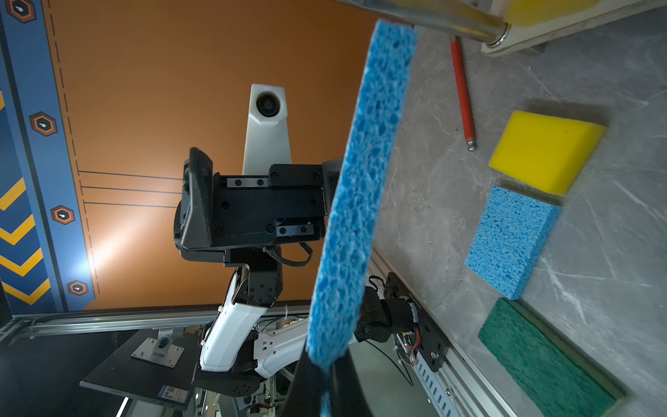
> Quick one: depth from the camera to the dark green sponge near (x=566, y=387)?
About 23.7 cm.
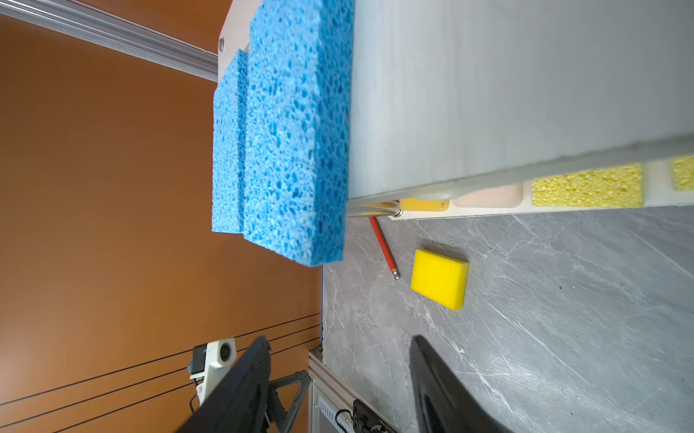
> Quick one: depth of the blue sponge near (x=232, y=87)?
About 17.5 cm.
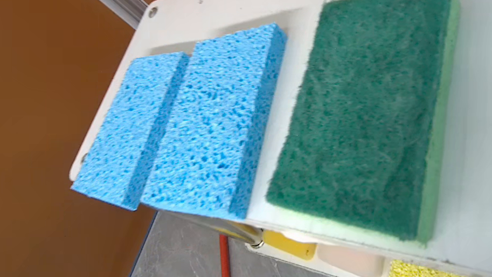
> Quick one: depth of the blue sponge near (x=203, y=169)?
About 21.7 cm.
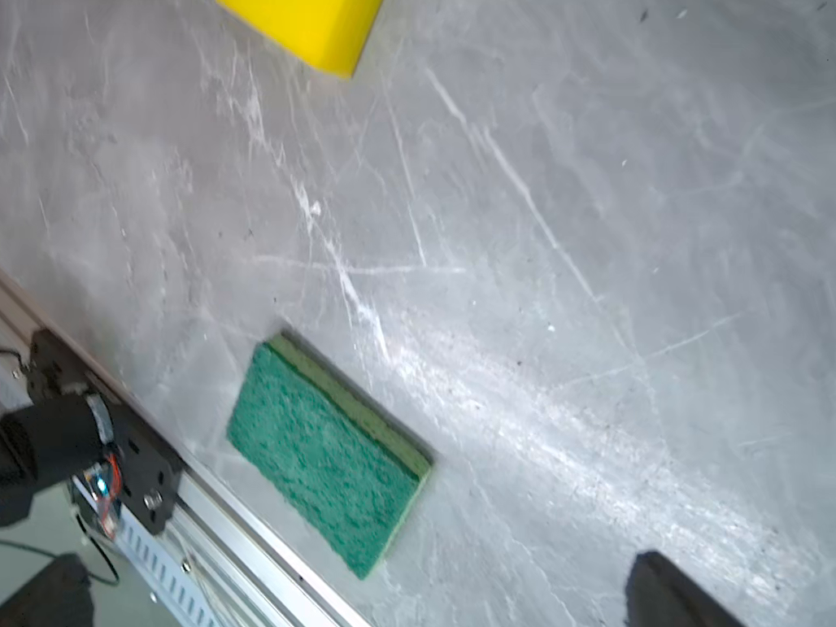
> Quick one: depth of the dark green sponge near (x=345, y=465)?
About 28.9 cm.
